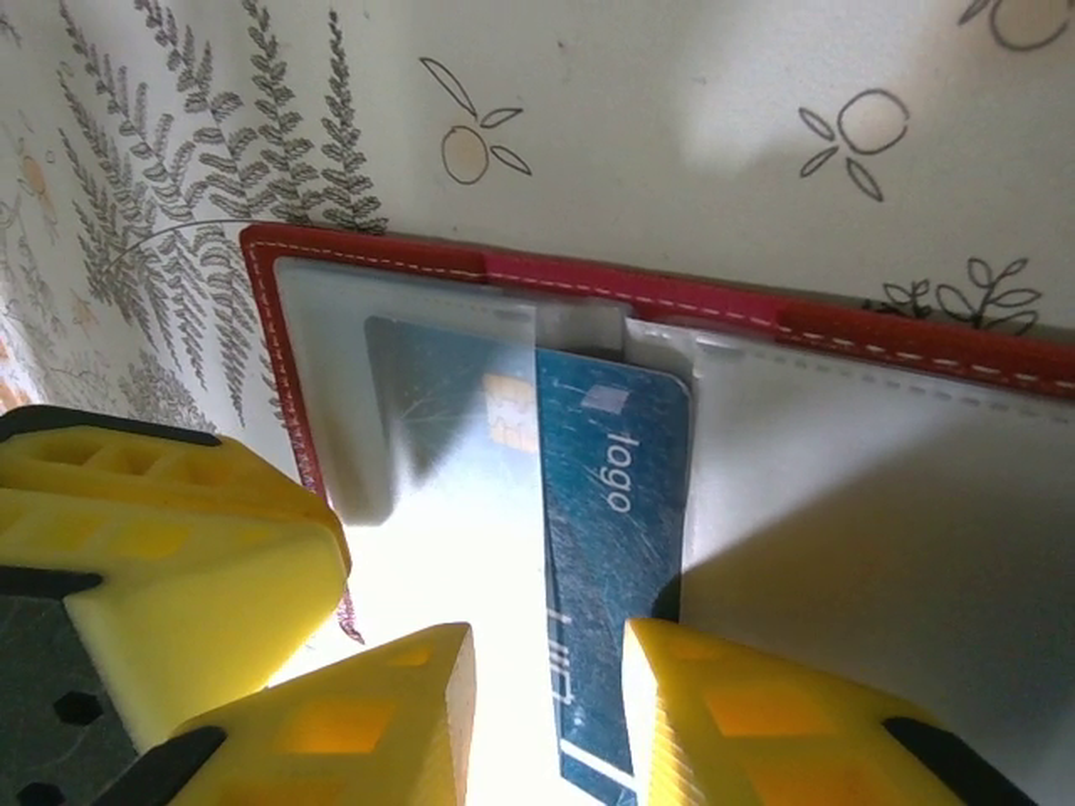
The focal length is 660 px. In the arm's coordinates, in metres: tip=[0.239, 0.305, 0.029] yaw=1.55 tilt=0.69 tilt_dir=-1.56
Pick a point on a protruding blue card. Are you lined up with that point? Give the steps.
Protruding blue card: pixel (612, 504)
Where the gripper would land if lowered straight down: (600, 602)
Gap right in the picture ≈ 0.002 m
Gap up in the picture ≈ 0.020 m
Picture right, in the arm's axes = (cos(yaw), sin(yaw)) = (cos(1.55), sin(1.55)) = (0.021, 1.000)
Picture up, in the arm's axes = (-sin(yaw), cos(yaw)) = (-1.000, 0.021)
Move = gap right × picture right + gap up × picture up = 0.002 × (0.021, 1.000) + 0.020 × (-1.000, 0.021) = (-0.020, 0.002) m
Goal = tip + move = (0.239, 0.305) + (-0.020, 0.002) = (0.219, 0.307) m
Length of the move = √((-0.020)² + 0.002²) = 0.02010 m
Lined up (within 0.02 m)? 0.02010 ≥ 0.02, so no
